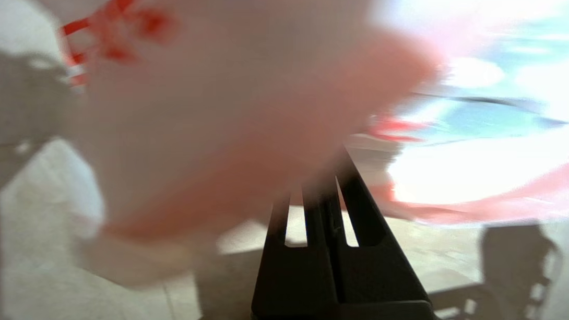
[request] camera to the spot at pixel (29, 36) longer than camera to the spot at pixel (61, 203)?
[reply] nope
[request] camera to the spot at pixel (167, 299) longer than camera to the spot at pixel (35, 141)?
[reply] yep
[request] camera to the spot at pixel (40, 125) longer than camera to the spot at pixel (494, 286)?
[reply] nope
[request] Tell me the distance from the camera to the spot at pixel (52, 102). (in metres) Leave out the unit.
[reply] 0.348
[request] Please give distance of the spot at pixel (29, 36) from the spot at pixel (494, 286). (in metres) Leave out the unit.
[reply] 0.744
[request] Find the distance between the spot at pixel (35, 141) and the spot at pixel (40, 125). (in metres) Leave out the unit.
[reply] 0.021
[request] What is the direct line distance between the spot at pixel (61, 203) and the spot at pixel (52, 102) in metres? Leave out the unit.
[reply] 0.123
